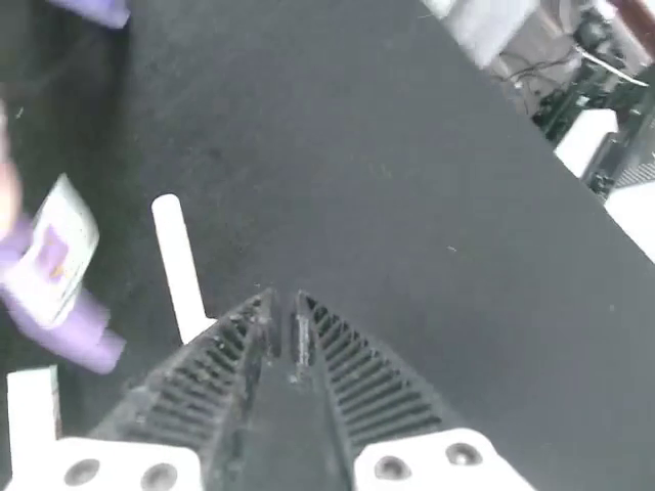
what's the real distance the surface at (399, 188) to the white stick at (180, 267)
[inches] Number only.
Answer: 5.3
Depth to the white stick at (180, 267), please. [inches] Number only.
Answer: 9.3
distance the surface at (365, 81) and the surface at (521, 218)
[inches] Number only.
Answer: 5.2
